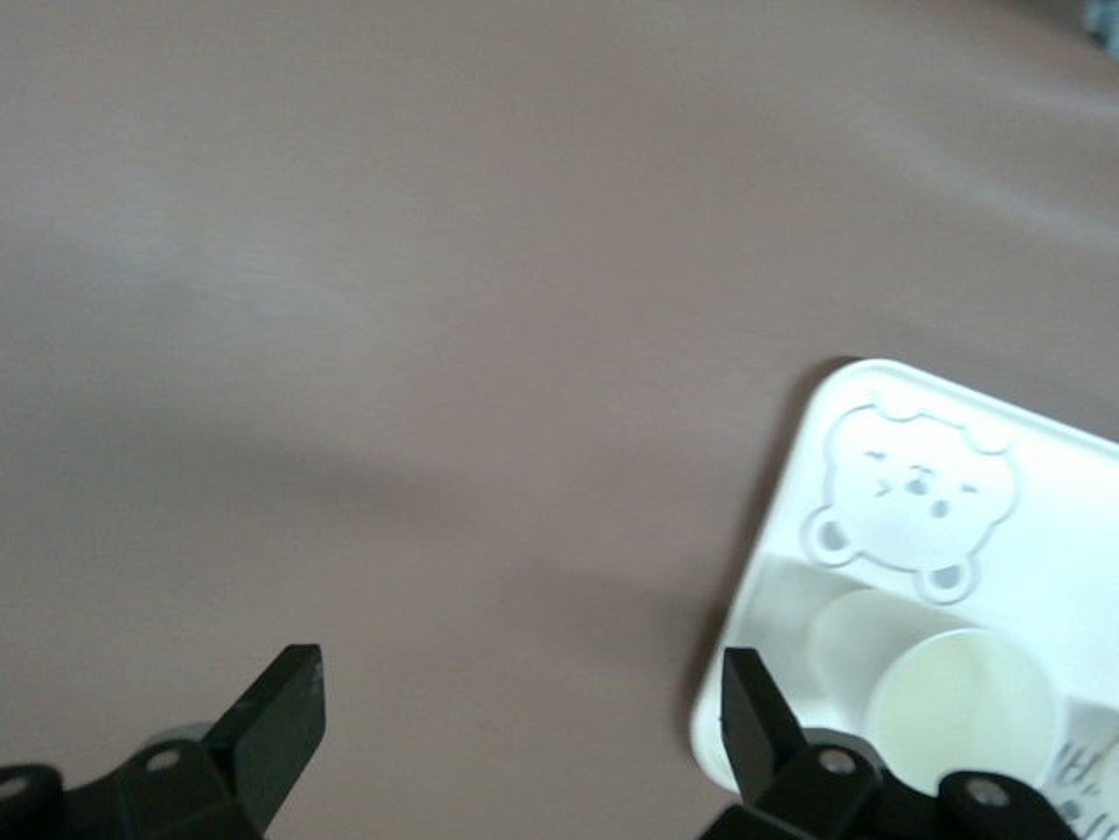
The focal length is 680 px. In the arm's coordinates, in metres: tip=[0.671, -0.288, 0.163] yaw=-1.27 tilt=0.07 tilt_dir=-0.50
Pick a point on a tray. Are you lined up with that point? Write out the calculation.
Tray: at (1049, 506)
Going straight down, the gripper lands at: (527, 544)
Error right in the image ~ 0.260 m
Error up in the image ~ 0.011 m
Image right, in the arm's axes = (cos(yaw), sin(yaw)) = (cos(-1.27), sin(-1.27)) = (0.296, -0.955)
Image up, in the arm's axes = (-sin(yaw), cos(yaw)) = (0.955, 0.296)
Move = error right * image right + error up * image up = 0.260 * (0.296, -0.955) + 0.011 * (0.955, 0.296) = (0.087, -0.245) m
New position = tip + move = (0.671, -0.288) + (0.087, -0.245) = (0.758, -0.533) m
Distance to move = sqrt(0.087**2 + (-0.245)**2) = 0.260 m
Lined up (within 0.02 m)? 0.260 >= 0.02, so no
